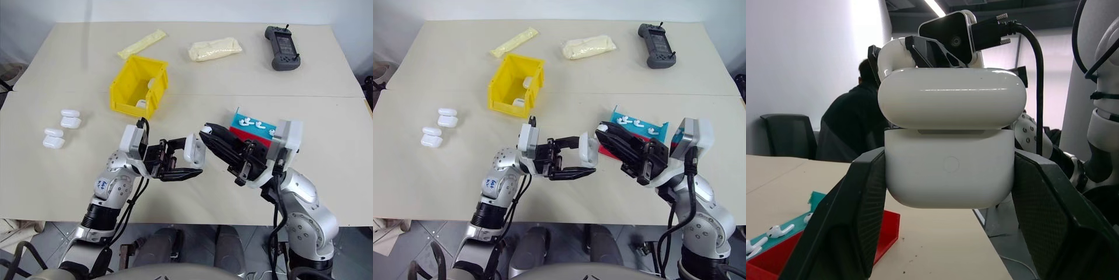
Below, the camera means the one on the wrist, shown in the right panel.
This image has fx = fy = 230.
* **the open white case near (950,145) range from camera:** 8.5 centimeters.
* **depth order the point at (937,161) vs the point at (972,23) - farther:** The point at (972,23).
* **the point at (787,227) camera depth:** 29.1 centimeters.
* **more distant: the point at (923,140) or the point at (1102,95):** The point at (1102,95).
